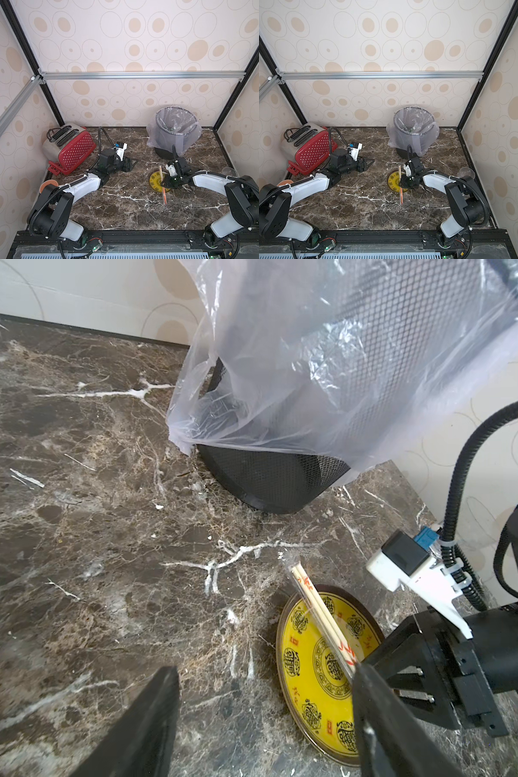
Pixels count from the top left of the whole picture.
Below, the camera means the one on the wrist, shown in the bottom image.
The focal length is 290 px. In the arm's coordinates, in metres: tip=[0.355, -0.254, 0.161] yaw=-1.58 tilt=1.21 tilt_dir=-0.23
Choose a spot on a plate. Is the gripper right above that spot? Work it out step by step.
Plate: at (307, 685)
Spot straight below the gripper: (154, 726)
Offset right in the image ≈ 0.129 m
Offset up in the image ≈ 0.034 m
Image right, in the arm's axes = (cos(yaw), sin(yaw)) = (cos(-1.58), sin(-1.58)) = (-0.009, -1.000)
Image up, in the arm's axes = (-sin(yaw), cos(yaw)) = (1.000, -0.009)
Move = offset right × image right + offset up × image up = 0.129 × (-0.009, -1.000) + 0.034 × (1.000, -0.009) = (0.033, -0.129) m
Target = tip + move = (0.355, -0.254) + (0.033, -0.129) = (0.388, -0.383) m
Length of the move = √(0.033² + (-0.129)²) = 0.133 m
Lined up (within 0.02 m)? 0.133 ≥ 0.02, so no
